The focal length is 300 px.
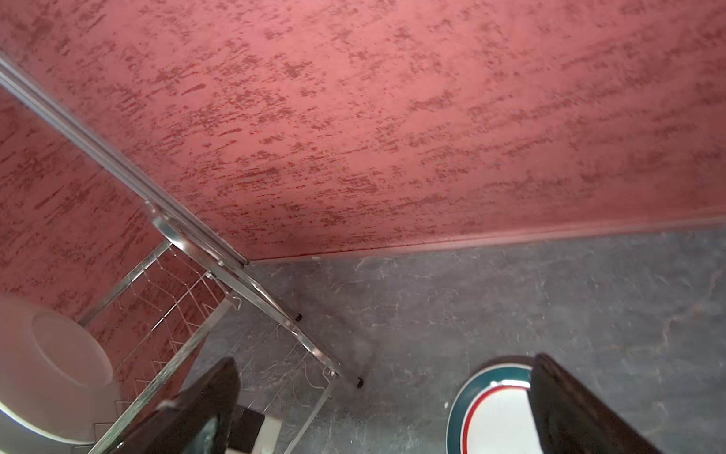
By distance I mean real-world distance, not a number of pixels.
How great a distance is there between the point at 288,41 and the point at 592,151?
477mm

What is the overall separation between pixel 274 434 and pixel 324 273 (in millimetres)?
485

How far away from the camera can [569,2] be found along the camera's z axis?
1.000ft

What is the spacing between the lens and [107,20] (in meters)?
0.461

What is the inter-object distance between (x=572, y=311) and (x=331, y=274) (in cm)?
51.5

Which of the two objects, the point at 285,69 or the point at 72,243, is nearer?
the point at 285,69

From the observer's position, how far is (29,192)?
0.619 meters

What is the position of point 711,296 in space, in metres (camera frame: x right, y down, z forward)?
(0.494, 0.092, 0.401)

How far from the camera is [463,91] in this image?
1.337ft

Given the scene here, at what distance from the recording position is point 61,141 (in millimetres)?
664

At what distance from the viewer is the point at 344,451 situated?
0.521 m

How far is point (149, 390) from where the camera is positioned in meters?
0.328

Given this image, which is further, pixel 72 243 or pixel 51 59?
pixel 72 243

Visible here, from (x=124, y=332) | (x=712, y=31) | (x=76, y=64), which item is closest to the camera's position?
(x=712, y=31)

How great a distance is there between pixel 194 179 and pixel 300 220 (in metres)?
0.264

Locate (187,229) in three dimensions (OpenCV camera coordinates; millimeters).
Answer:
(-483, 3, 861)

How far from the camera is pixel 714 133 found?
372 mm

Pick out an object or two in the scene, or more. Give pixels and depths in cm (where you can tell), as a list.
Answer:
- teal-rimmed plate (493,425): 43.4 cm
- rack (235,297)
